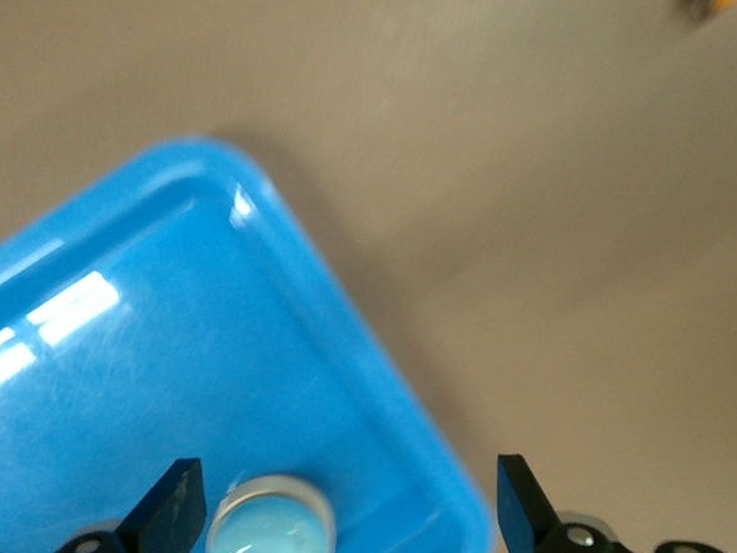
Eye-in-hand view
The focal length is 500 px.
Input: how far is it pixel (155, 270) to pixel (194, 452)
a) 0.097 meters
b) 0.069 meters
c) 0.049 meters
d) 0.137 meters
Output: a) 0.097 meters
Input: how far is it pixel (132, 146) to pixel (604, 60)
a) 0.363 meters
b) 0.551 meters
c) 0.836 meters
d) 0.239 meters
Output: d) 0.239 meters
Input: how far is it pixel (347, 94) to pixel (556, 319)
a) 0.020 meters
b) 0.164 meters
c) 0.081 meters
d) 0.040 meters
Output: b) 0.164 meters
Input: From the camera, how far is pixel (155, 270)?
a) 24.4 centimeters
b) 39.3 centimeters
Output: a) 24.4 centimeters
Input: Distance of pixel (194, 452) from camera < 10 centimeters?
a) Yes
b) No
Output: b) No
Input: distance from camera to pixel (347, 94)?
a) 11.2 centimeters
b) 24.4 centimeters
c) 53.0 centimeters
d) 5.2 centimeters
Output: b) 24.4 centimeters
